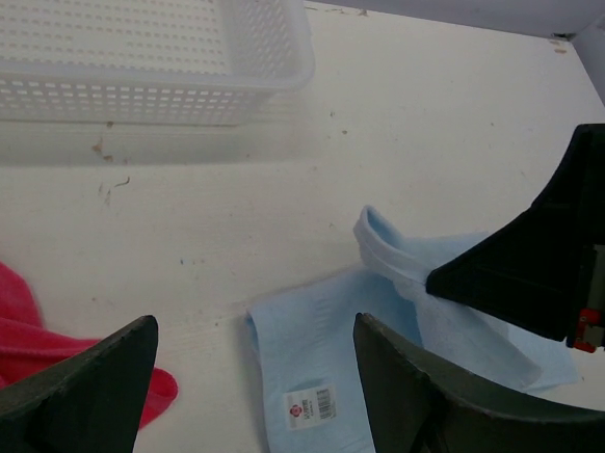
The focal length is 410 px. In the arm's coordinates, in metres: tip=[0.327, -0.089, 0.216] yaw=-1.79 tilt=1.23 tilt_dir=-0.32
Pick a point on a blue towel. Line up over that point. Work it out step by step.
Blue towel: at (317, 426)
Where the gripper would land: (193, 371)
Error right in the image ≈ 0.108 m
Error up in the image ≈ -0.043 m
Image right, in the arm's axes = (cos(yaw), sin(yaw)) = (cos(-1.79), sin(-1.79)) = (-0.217, -0.976)
Image up, in the arm's axes = (-sin(yaw), cos(yaw)) = (0.976, -0.217)
Move = error right · image right + error up · image up = 0.108 · (-0.217, -0.976) + (-0.043) · (0.976, -0.217) = (-0.065, -0.096) m
Goal = tip + move = (0.327, -0.089) + (-0.065, -0.096) = (0.262, -0.185) m
Distance to move = √((-0.065)² + (-0.096)²) = 0.116 m
Lined up before the move (within 0.02 m)? 0.116 ≥ 0.02, so no
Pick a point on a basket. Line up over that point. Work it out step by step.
Basket: at (75, 68)
Where the gripper would land: (193, 371)
Error right in the image ≈ -0.106 m
Error up in the image ≈ 0.185 m
Image right, in the arm's axes = (cos(yaw), sin(yaw)) = (cos(-1.79), sin(-1.79)) = (-0.217, -0.976)
Image up, in the arm's axes = (-sin(yaw), cos(yaw)) = (0.976, -0.217)
Move = error right · image right + error up · image up = -0.106 · (-0.217, -0.976) + 0.185 · (0.976, -0.217) = (0.204, 0.063) m
Goal = tip + move = (0.327, -0.089) + (0.204, 0.063) = (0.531, -0.026) m
Distance to move = √(0.204² + 0.063²) = 0.214 m
Lined up before the move (within 0.02 m)? 0.214 ≥ 0.02, so no
